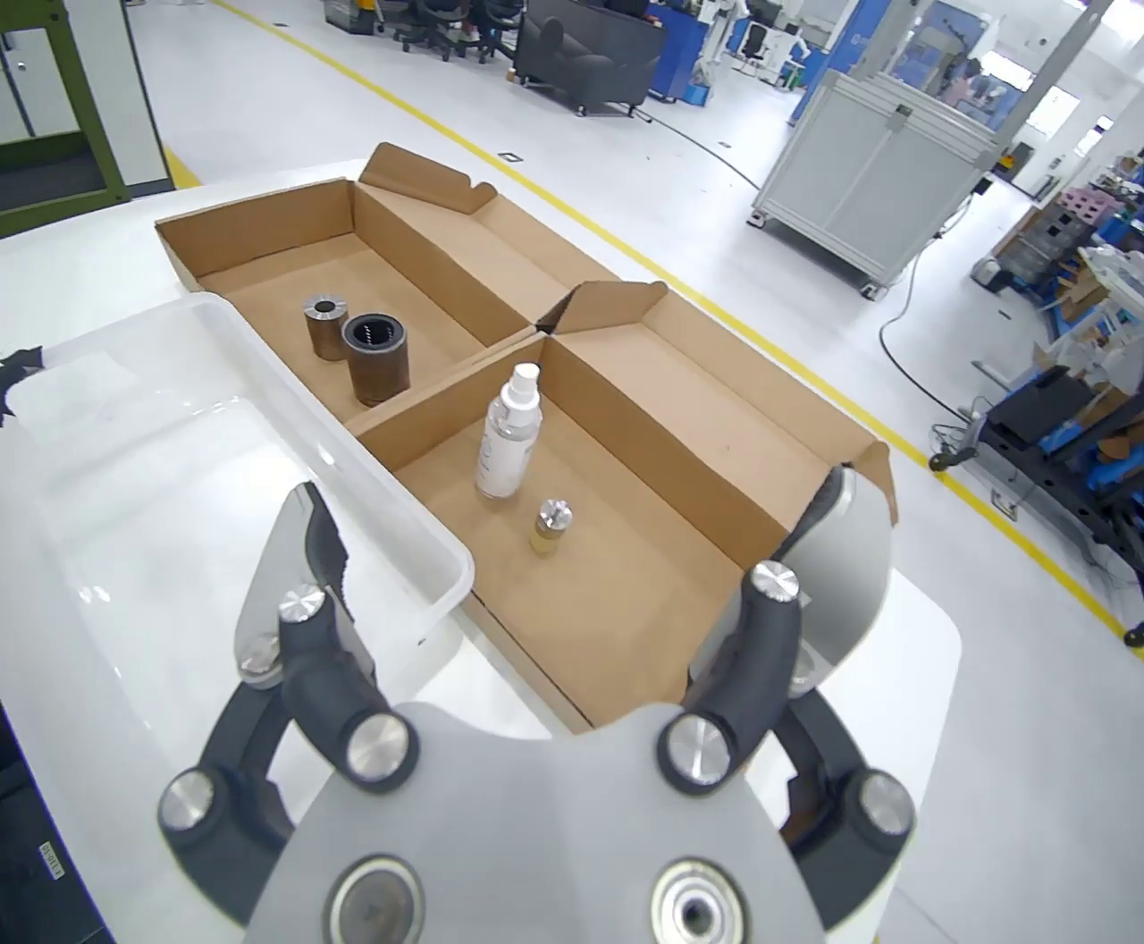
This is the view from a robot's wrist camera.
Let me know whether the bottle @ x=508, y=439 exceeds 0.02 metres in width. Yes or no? Yes
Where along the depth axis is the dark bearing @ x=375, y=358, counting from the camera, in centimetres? About 34.7 centimetres.
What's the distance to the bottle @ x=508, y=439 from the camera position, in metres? It's roughly 0.309 metres from the lens.
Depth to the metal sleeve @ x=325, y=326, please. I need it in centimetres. I'd say 38.0 centimetres.
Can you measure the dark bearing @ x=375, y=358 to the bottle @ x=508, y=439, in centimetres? It comes to 13.9 centimetres.
